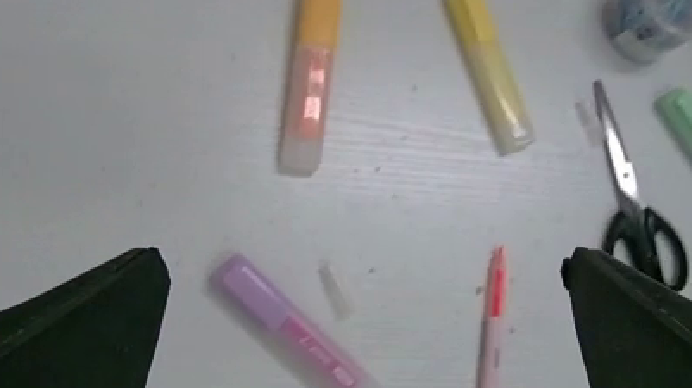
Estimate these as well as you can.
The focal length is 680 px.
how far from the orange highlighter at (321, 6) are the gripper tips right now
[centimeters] 29.6 centimeters
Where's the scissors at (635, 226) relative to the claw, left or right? right
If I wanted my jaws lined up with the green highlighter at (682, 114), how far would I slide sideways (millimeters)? 215 millimeters to the right
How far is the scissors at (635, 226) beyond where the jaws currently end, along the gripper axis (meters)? 0.189 meters
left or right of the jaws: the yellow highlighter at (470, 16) right
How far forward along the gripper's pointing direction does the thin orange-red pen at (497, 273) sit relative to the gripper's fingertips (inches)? 5.8 inches
